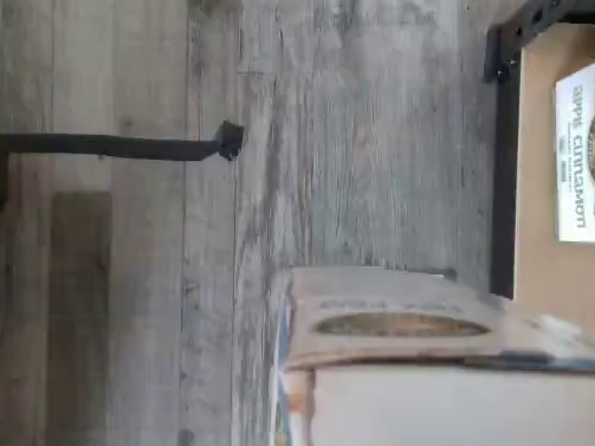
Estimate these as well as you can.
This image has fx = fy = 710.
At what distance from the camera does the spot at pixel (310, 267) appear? 62.7 centimeters.
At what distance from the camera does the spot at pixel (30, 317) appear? 64.1 centimeters.
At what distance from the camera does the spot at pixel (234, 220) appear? 64.4 centimeters.
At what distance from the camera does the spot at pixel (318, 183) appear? 64.5 centimeters.
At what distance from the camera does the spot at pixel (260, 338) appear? 64.0 centimeters.
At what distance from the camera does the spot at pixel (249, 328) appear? 64.0 centimeters.
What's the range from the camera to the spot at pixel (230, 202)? 64.5 centimeters.
